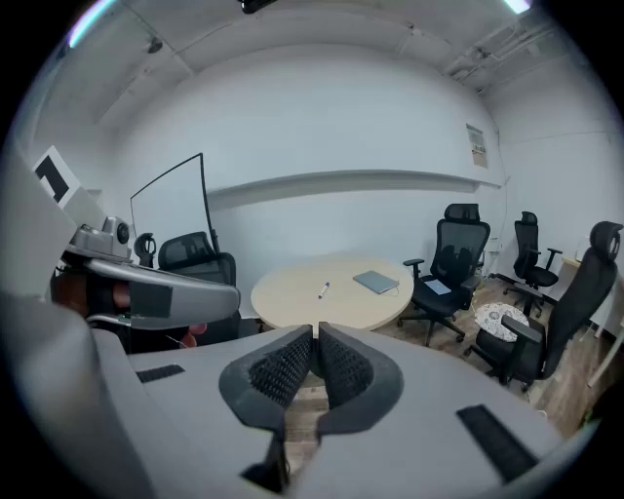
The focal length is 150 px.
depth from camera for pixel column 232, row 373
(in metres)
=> 0.043 metres
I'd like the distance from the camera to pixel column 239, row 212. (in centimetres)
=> 131.9 centimetres
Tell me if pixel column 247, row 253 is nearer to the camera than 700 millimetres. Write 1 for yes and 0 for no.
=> 0
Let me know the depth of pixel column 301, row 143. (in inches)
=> 42.8 inches
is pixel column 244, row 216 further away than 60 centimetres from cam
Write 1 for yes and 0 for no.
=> 1
